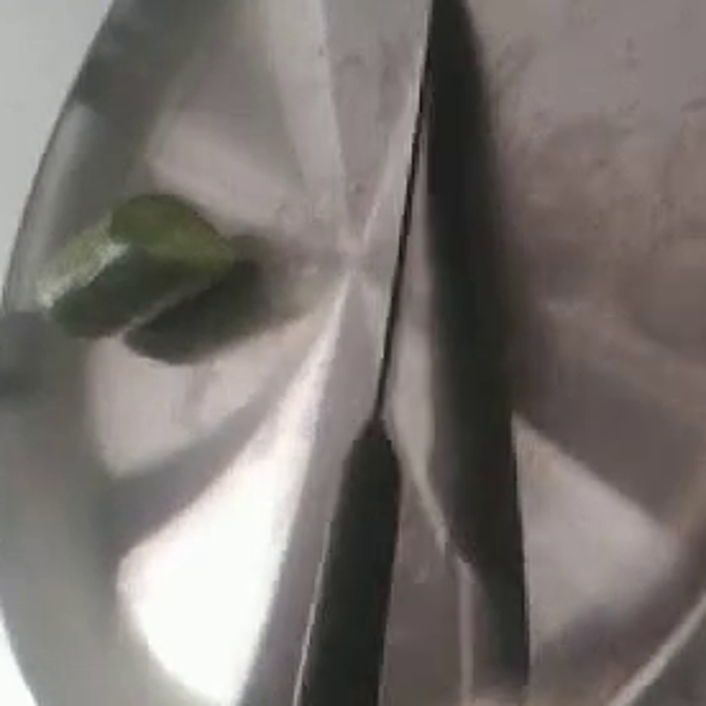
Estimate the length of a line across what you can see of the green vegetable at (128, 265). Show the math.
True size ≈ 2.4 cm
Opposite edges: (98, 223), (161, 310)
Size in the image = sqrt((161 - 98)^2 + (310 - 223)^2) = 107 px
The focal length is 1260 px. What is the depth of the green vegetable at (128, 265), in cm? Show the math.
Depth = focal length * true size / size in the image = 1260 * 2.4 / 107 = 28.3 cm
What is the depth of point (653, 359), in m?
0.21
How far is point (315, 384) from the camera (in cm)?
27.4
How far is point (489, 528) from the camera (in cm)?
23.0
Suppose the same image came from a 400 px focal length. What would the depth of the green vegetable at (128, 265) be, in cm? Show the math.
Depth = focal length * true size / size in the image = 400 * 2.4 / 107 = 9.0 cm
